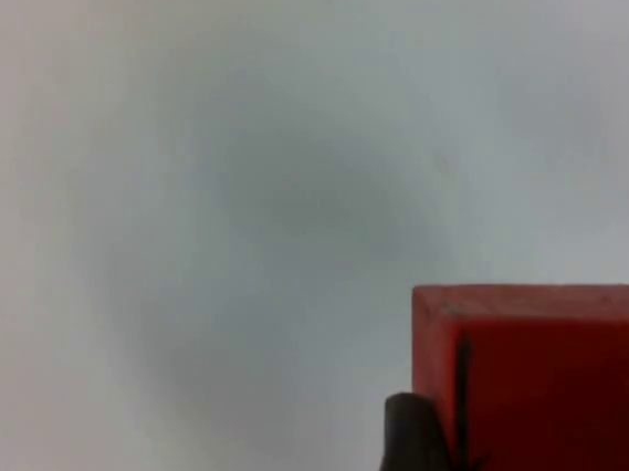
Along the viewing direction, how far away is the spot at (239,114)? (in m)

0.323 m

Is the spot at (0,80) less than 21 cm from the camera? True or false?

false

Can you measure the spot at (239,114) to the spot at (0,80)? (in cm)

11.6 cm

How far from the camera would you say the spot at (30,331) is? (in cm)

30.5 cm

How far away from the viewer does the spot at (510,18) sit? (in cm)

32.9 cm

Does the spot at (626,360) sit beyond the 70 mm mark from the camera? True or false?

true

